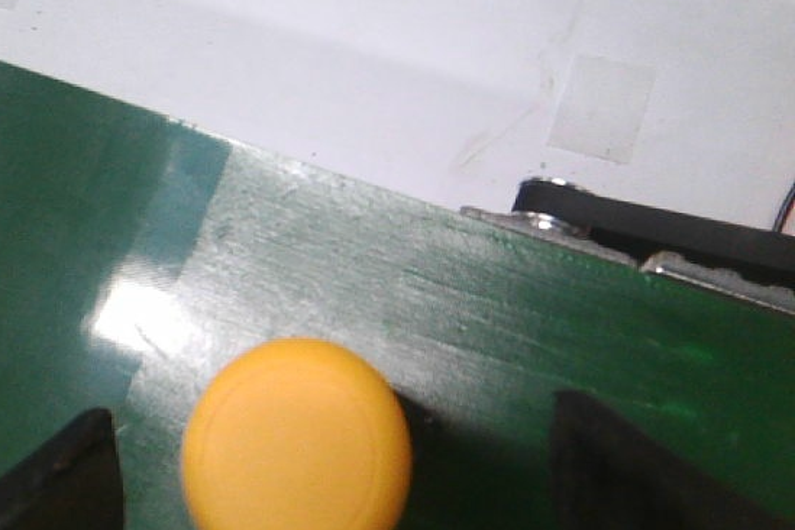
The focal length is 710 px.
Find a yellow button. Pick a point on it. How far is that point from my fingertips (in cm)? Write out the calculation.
Where the fingertips would meet: at (345, 457), depth: about 11.7 cm
Yellow button: at (297, 455), depth: about 12.3 cm
Ahead = object depth - fingertip depth = 12.3 - 11.7 = 0.6 cm
Right of the fingertips: about -0.8 cm
Down from the fingertips: about 0.1 cm
Straight-line distance = sqrt(ahead^2 + right^2 + down^2) = sqrt(0.6^2 + (-0.8)^2 + 0.1^2) = 1.0 cm
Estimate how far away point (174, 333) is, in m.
0.203
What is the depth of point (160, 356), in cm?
20.2
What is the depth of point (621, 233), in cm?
20.5
